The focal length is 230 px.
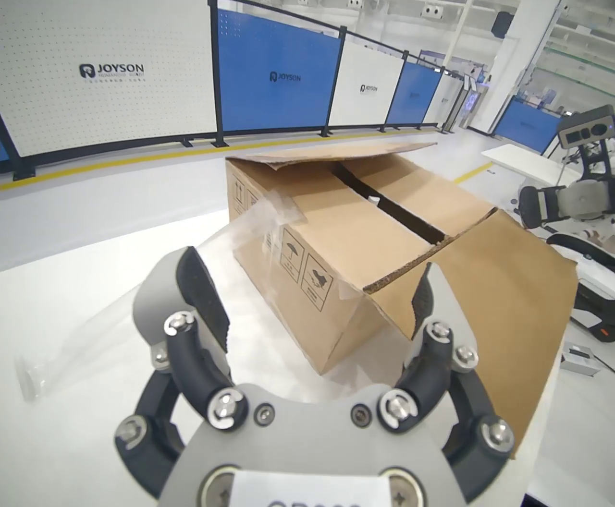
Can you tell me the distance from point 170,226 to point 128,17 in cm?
208.5

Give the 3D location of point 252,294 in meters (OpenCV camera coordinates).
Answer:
(-0.090, 0.059, 0.335)

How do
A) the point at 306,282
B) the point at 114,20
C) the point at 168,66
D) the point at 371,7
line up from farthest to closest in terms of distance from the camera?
the point at 371,7
the point at 168,66
the point at 114,20
the point at 306,282

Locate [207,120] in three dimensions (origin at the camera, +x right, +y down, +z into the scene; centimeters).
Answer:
(-101.3, -127.5, 213.7)

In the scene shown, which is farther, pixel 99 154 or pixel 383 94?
pixel 383 94

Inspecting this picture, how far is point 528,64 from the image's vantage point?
184.37 inches

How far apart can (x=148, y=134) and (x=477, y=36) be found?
7.347 metres

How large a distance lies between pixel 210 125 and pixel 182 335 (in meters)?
2.643

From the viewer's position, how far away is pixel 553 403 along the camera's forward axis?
284mm

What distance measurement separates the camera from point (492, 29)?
16.048 feet

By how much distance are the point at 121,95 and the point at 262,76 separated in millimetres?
1258

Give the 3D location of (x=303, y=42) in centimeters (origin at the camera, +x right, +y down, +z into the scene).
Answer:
(-11.1, -217.6, 225.4)

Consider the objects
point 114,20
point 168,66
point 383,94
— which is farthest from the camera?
point 383,94

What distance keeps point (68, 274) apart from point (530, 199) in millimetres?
644

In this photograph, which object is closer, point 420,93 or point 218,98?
point 218,98

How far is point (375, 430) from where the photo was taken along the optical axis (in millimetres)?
56

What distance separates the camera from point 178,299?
0.082 m

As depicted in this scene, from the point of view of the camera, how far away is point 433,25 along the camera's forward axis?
472.8 centimetres

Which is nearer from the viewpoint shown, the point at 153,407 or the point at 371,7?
the point at 153,407

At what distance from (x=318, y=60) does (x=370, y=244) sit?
10.295 ft

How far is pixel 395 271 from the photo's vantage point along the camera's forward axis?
0.611ft

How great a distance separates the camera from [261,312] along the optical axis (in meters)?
0.317

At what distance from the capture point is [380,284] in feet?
0.568
